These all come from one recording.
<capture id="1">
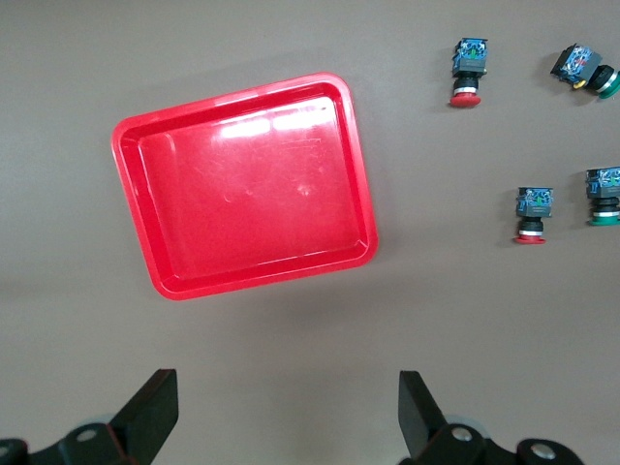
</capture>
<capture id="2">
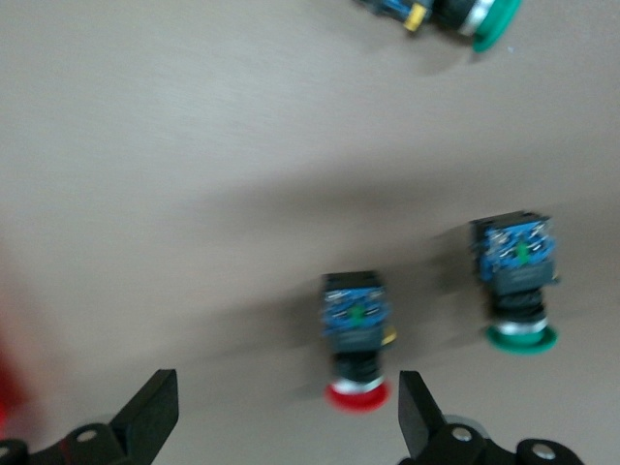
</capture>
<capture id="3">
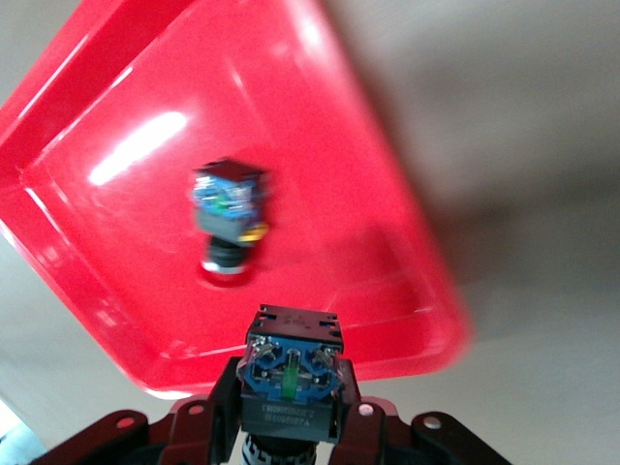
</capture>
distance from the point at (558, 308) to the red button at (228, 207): 194 millimetres.
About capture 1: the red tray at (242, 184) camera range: 538 millimetres.
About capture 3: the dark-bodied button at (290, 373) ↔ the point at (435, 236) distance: 125 millimetres.
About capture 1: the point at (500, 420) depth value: 601 millimetres.
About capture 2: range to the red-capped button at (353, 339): 210 millimetres.
